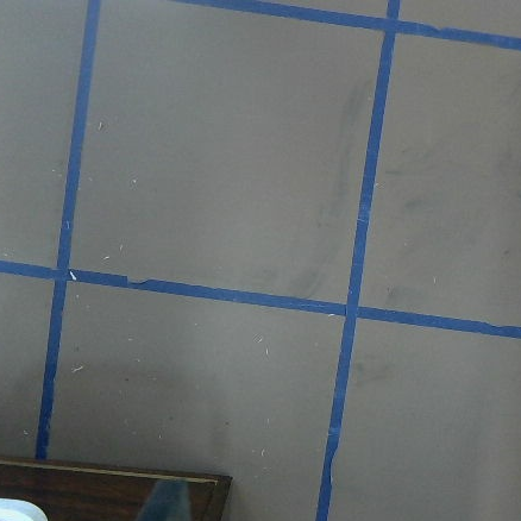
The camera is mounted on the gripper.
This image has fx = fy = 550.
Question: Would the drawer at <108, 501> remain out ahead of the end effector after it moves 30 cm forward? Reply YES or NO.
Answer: NO

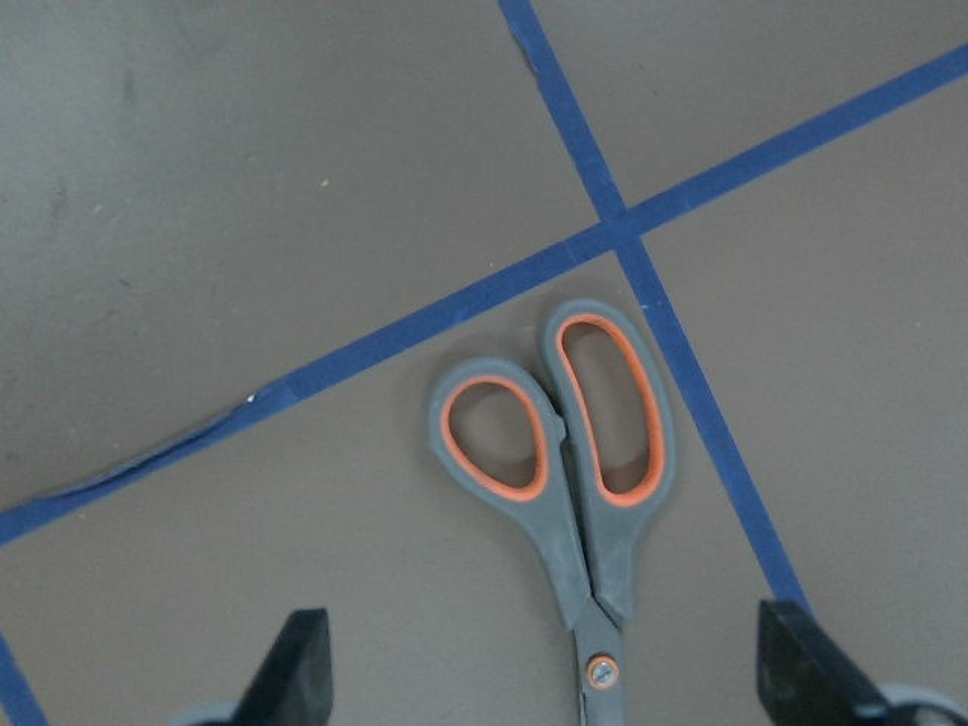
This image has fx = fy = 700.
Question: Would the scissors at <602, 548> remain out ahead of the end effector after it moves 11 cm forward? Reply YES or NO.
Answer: NO

